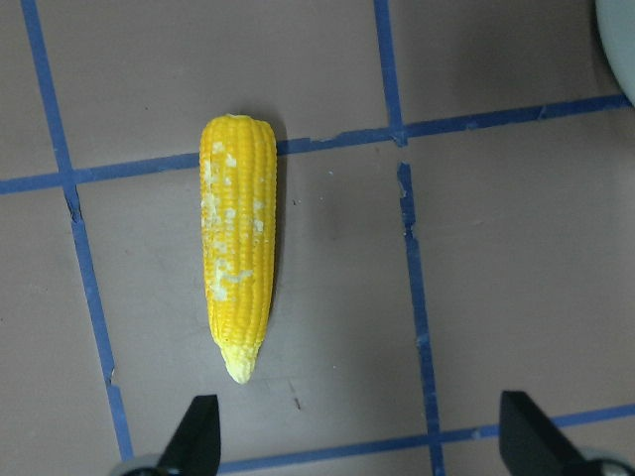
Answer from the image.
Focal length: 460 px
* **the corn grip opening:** 4.5 cm
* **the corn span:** 18.1 cm
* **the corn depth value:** 27.9 cm
